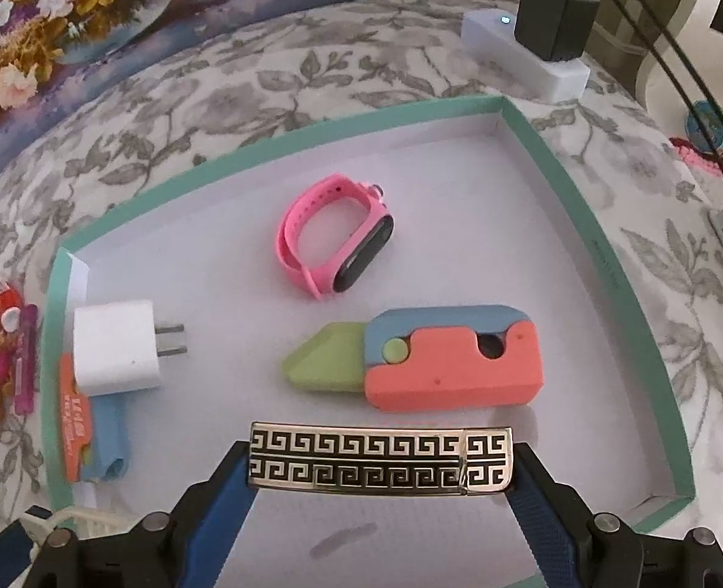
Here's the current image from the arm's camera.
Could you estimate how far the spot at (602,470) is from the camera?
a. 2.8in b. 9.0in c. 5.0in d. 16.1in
c
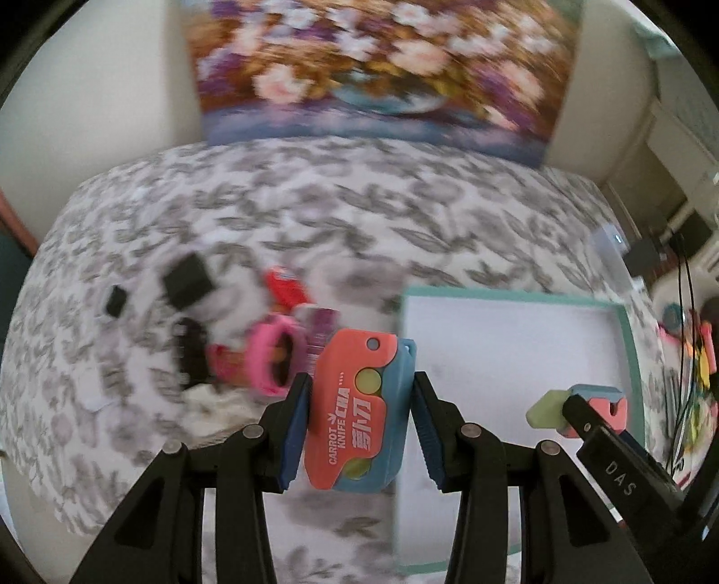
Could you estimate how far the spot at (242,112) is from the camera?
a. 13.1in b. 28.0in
a
